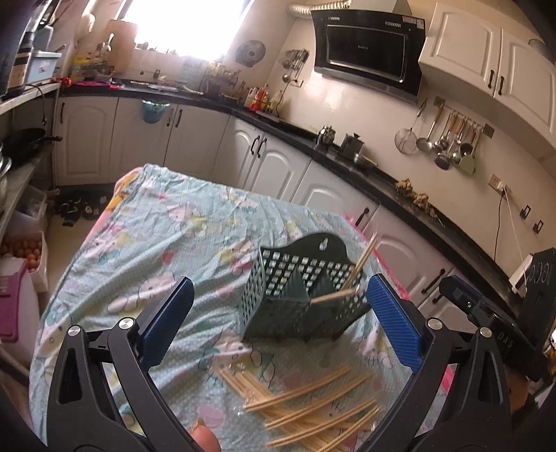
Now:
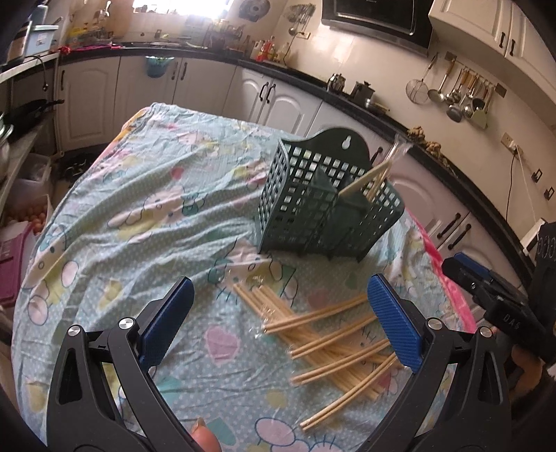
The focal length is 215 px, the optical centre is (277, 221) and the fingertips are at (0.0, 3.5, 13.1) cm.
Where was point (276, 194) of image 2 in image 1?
[255, 302]
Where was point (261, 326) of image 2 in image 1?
[242, 406]
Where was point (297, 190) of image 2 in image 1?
[272, 302]
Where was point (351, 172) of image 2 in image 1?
[328, 267]
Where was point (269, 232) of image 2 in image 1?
[250, 326]
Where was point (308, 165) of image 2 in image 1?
[286, 266]
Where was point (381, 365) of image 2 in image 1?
[348, 429]
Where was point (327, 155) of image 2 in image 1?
[305, 256]
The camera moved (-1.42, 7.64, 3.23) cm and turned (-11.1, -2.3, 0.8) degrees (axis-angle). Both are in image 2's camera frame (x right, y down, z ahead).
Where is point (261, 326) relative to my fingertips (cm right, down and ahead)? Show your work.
Same point in image 1: (242, 406)
Lens distortion: too large to triangulate
Estimated depth ≈ 19.2 cm
Right of the camera ≈ -1.6 cm
Down from the camera ≈ 10.3 cm
From the fingertips = (right, down, depth) - fingertips = (-1.6, 10.3, 19.2) - (0.0, 3.5, 13.1) = (-1.6, 6.8, 6.1) cm
Between the fingers? no
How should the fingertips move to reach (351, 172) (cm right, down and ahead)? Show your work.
Same point in image 1: (328, 267)
Lens distortion: too large to triangulate
Estimated depth ≈ 28.9 cm
Right of the camera ≈ 10.5 cm
Down from the camera ≈ -7.1 cm
From the fingertips = (right, down, depth) - fingertips = (10.5, -7.1, 28.9) - (0.0, 3.5, 13.1) = (10.5, -10.6, 15.8) cm
Between the fingers? no
